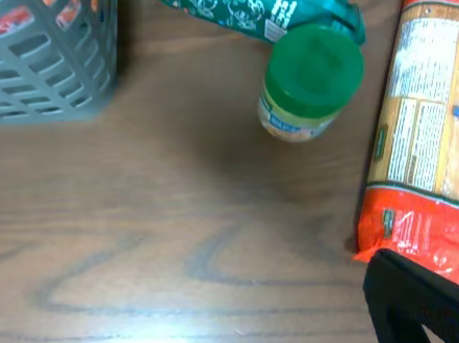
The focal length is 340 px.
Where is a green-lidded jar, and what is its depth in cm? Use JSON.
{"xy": [316, 64], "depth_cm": 23.8}
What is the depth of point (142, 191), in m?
0.310
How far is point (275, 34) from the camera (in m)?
0.308
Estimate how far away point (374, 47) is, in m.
0.327
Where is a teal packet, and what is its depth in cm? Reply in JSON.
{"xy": [259, 3], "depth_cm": 28.5}
